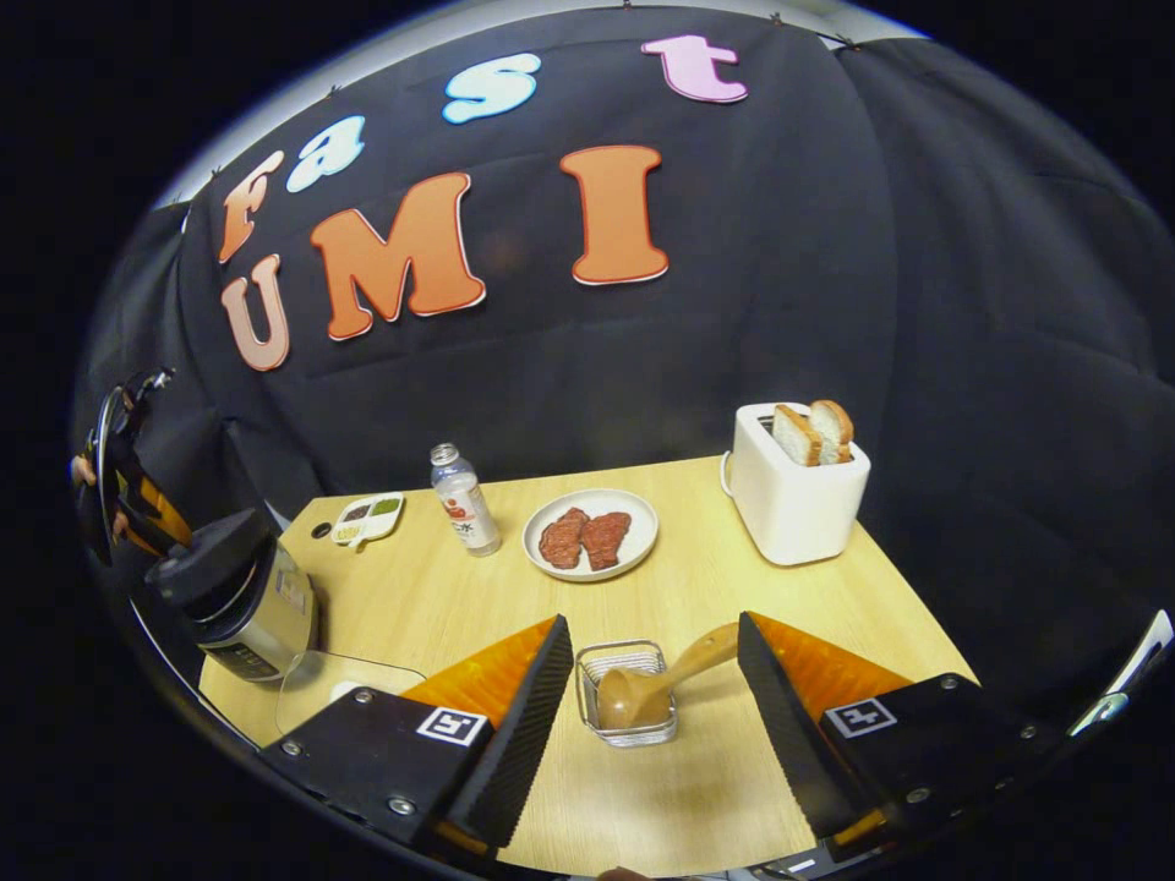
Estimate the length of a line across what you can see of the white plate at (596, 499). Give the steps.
Physical size ≈ 19.9 cm
Opposite edges: (522, 542), (658, 528)
Size in pixels = sqrt((658 - 522)^2 + (542 - 528)^2) = 137 px
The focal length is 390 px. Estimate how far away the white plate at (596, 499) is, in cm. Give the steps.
Distance from the camera = focal length * physical size / size in pixels = 390 * 19.9 / 137 = 56.6 cm
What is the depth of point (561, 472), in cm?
79.3
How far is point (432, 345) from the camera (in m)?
0.62
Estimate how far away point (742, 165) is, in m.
0.51
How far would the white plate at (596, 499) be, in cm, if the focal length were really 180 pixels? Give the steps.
Distance from the camera = focal length * physical size / size in pixels = 180 * 19.9 / 137 = 26.1 cm
